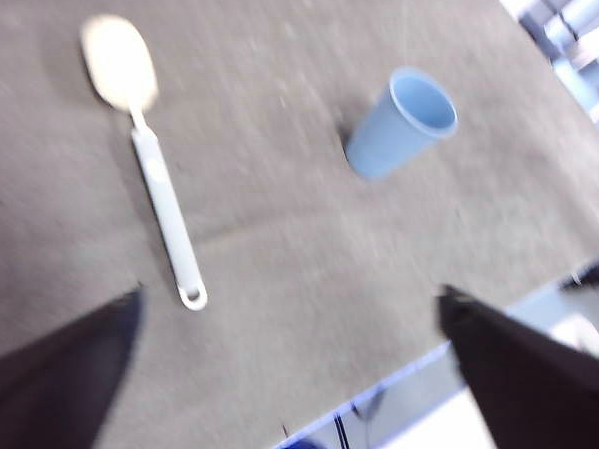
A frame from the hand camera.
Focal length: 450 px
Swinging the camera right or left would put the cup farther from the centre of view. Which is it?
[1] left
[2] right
1
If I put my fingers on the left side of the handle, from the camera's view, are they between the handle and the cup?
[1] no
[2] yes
1
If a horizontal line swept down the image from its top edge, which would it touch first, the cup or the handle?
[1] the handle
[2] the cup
2
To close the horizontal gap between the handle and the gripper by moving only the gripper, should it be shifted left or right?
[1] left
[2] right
1
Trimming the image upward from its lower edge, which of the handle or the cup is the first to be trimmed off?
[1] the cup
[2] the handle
2
